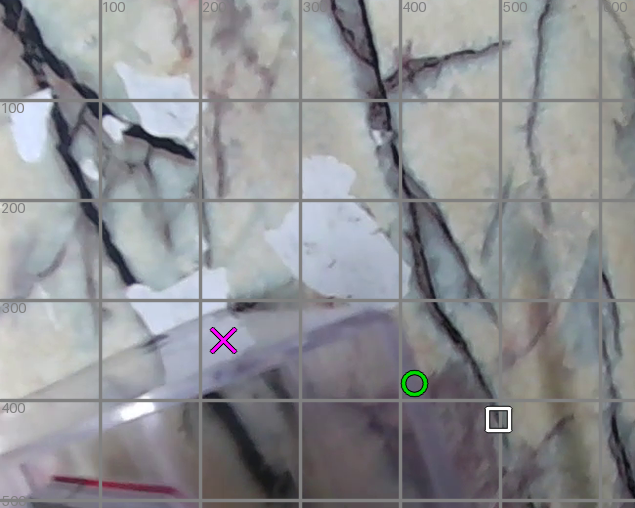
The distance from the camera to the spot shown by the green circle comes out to 144 millimetres.
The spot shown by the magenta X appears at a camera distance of 139 millimetres.
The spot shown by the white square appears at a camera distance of 146 millimetres.
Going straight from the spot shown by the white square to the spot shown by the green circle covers 23 millimetres.
